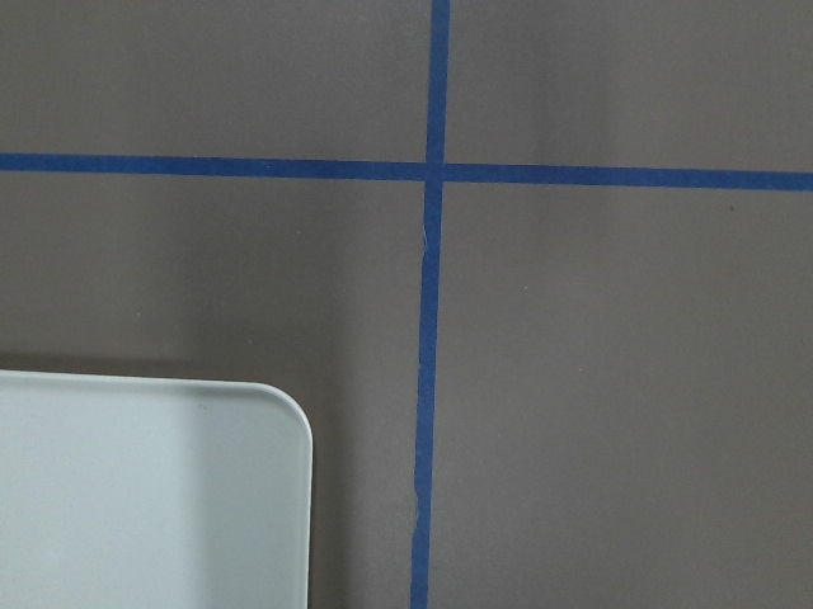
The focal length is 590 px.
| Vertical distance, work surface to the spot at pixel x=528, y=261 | 0.0 cm |
